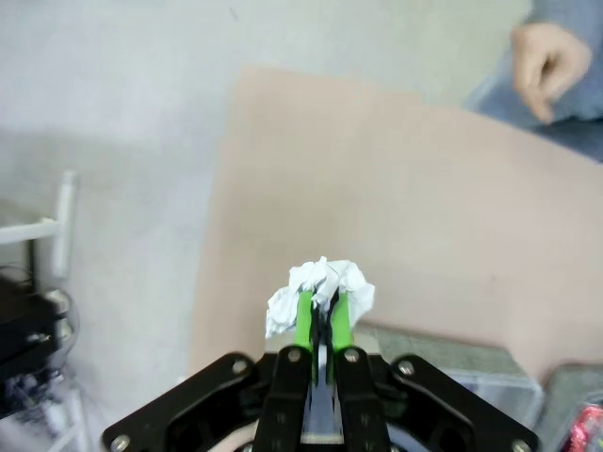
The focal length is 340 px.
**Question:** What is the true 3D distance from the small white paper wad near (320, 285) to the surface at (166, 121)?
A: 128.3 centimetres
B: 220.9 centimetres
**Answer:** A

**Question:** Which is farther out, the small white paper wad near (320, 285) or the surface at (225, 250)?
A: the surface at (225, 250)
B: the small white paper wad near (320, 285)
**Answer:** A

**Question:** Work out how far the surface at (181, 136) is from the camera's viewpoint.
A: 73.2 centimetres
B: 337.5 centimetres
C: 202.8 centimetres
D: 121.9 centimetres
**Answer:** D

